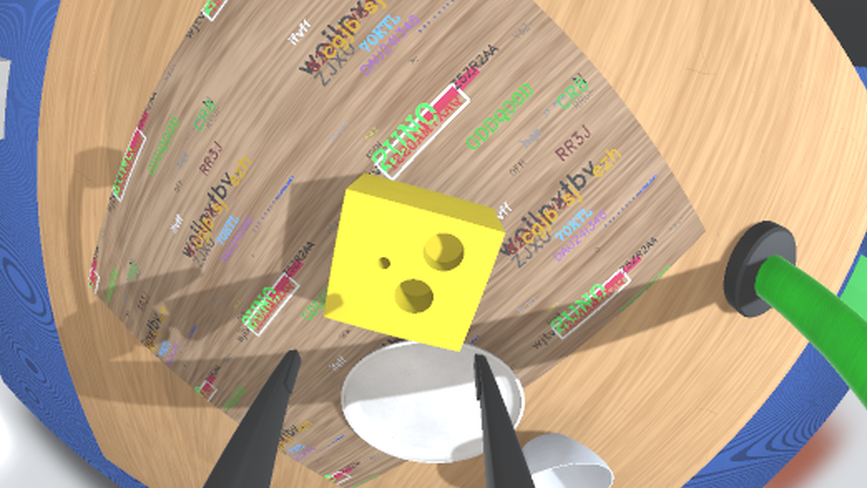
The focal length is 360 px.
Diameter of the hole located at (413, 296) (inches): 0.9 inches
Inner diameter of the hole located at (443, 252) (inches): 0.9 inches
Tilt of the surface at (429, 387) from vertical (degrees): 90°
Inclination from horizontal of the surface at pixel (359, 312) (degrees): 0°
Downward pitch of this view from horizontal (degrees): 69°
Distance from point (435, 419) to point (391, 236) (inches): 7.8 inches
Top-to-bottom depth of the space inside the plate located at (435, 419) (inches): 0.3 inches
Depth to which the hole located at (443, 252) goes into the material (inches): 0.5 inches
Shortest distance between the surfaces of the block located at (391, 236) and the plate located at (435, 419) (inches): 0.8 inches
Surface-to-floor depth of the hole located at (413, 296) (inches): 0.8 inches
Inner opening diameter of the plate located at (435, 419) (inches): 6.0 inches
